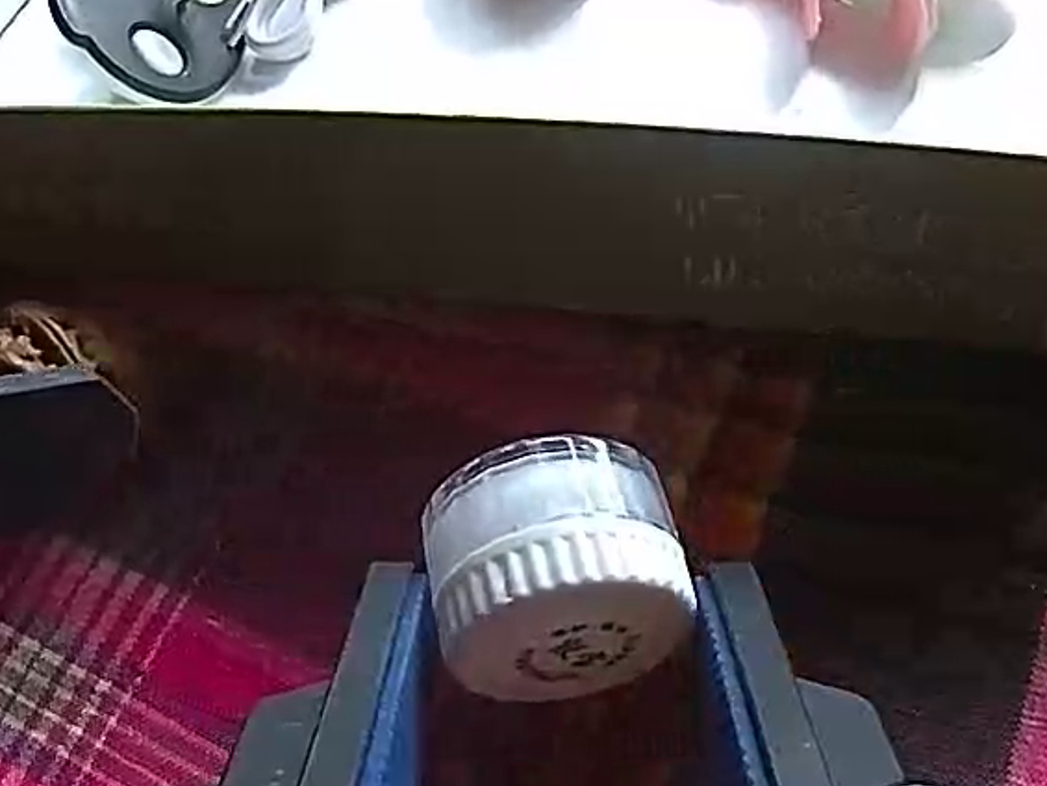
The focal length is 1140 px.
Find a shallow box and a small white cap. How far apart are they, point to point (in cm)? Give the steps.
Shallow box: at (623, 130), depth: about 13.1 cm
Small white cap: at (551, 547), depth: about 11.0 cm
Difference across the image: about 4.5 cm
Depth difference = 13.1 - 11.0 = 2.1 cm
Total distance = sqrt(difference across the image^2 + depth difference^2) = sqrt(4.5^2 + 2.1^2) = 5.0 cm
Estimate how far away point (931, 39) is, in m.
0.190
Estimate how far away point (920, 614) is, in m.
0.128
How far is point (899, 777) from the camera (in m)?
0.085
